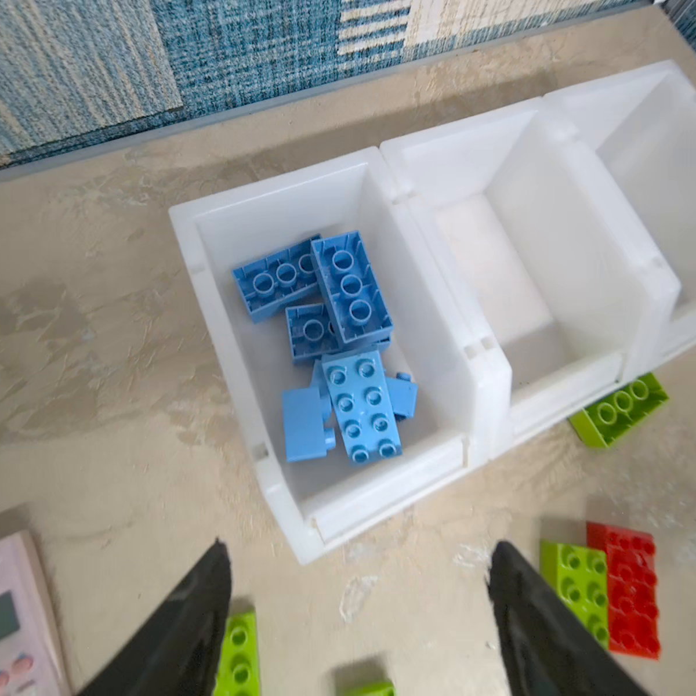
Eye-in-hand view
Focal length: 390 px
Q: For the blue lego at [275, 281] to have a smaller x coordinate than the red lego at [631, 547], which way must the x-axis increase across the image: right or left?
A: right
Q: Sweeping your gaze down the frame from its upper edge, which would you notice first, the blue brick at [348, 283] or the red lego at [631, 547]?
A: the blue brick
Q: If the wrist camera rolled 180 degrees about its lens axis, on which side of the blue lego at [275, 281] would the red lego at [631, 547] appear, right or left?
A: left
